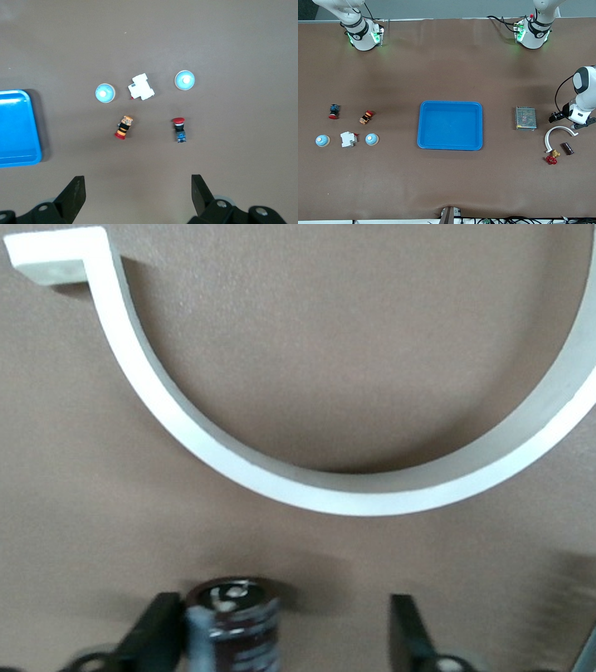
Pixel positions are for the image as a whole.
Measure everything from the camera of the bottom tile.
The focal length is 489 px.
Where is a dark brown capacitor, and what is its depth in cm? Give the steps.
Location: (233, 656)
Edges: (187, 660), (278, 660)
Apparent span = 278 - 187 = 91 px
Actual span ≈ 2.7 cm
Distance from the camera = focal length · actual span / apparent span = 489 · 2.7 / 91 = 14.5 cm
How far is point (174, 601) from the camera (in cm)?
15.1
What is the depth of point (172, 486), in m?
0.160
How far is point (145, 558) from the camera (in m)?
0.163
